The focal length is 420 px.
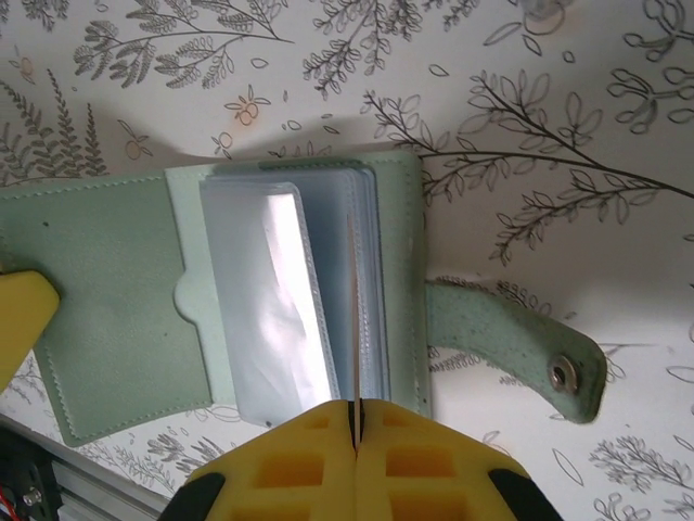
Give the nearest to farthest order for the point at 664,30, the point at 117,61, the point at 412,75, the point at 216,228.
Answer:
the point at 664,30 < the point at 412,75 < the point at 216,228 < the point at 117,61

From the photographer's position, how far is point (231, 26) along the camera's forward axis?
0.464ft

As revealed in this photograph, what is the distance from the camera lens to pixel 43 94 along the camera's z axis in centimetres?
19.5

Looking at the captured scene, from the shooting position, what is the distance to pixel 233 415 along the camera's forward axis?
0.201m

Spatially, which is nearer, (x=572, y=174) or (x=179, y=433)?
(x=572, y=174)

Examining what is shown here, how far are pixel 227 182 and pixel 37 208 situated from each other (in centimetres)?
7.3

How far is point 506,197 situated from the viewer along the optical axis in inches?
4.66

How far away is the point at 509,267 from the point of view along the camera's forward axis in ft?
0.406

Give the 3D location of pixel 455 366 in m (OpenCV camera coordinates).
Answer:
(0.035, 0.035, 0.141)

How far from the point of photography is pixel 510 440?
14.0 cm

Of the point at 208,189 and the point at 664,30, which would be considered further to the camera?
the point at 208,189

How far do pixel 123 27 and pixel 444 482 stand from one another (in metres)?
0.189

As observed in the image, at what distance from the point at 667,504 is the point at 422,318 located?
8.8 cm

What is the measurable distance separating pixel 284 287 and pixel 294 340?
1.9cm

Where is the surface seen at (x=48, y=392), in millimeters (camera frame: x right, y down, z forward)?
(-116, 51, 161)

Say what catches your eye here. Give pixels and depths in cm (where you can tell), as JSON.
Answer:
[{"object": "open card holder", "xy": [119, 303], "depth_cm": 16.6}, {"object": "credit card", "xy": [355, 315]}]

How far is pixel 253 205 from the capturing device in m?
0.127

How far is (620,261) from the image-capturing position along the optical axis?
110mm
